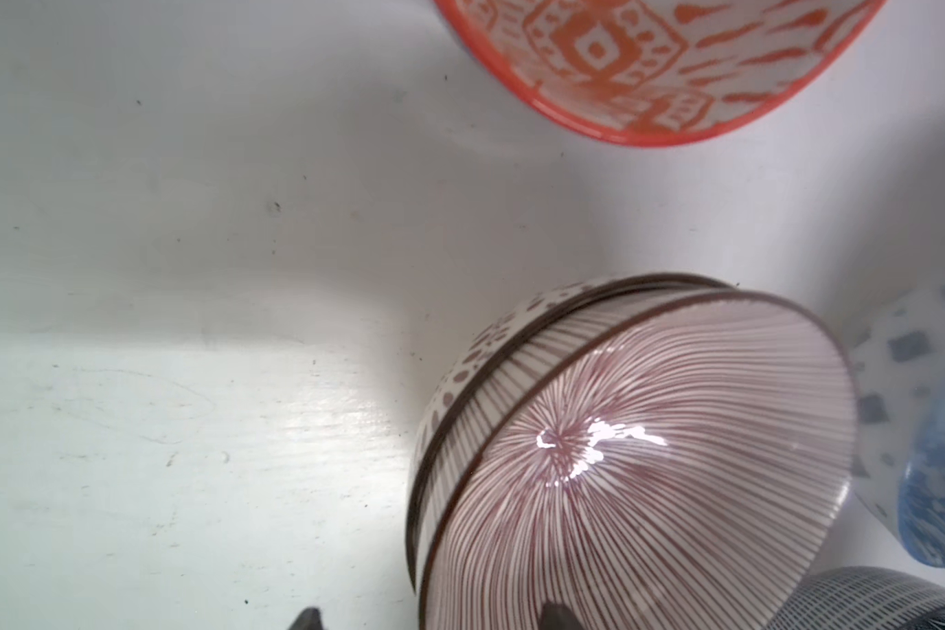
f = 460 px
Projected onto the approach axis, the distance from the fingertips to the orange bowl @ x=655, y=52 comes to 2.9 inches.
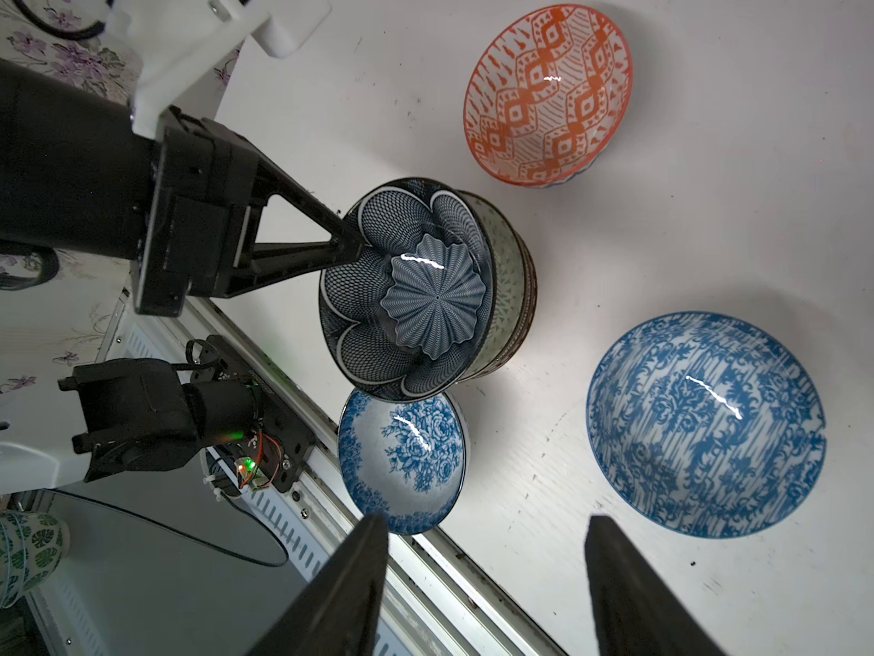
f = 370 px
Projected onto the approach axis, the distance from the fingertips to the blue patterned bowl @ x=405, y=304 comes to 6.4 inches.
